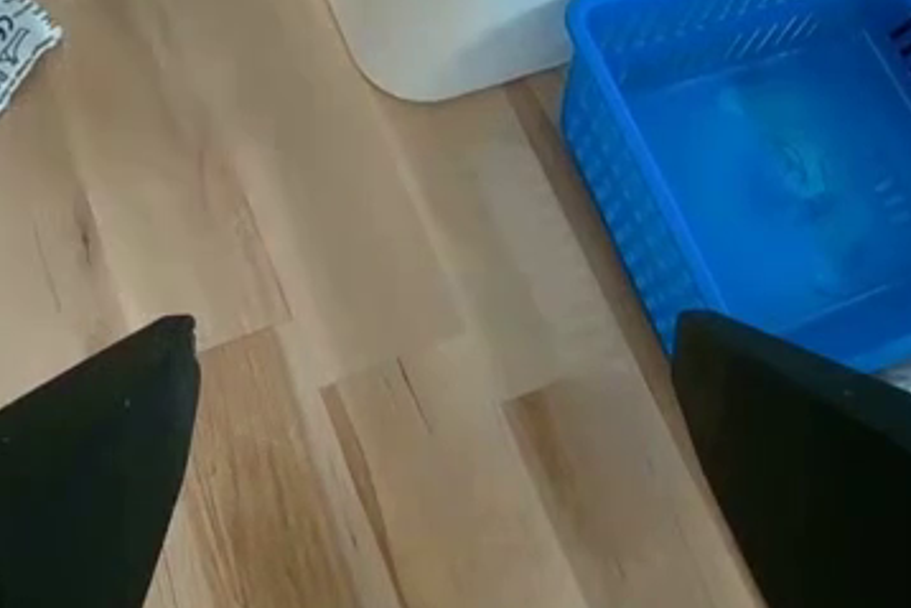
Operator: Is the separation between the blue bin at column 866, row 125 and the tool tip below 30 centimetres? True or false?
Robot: true
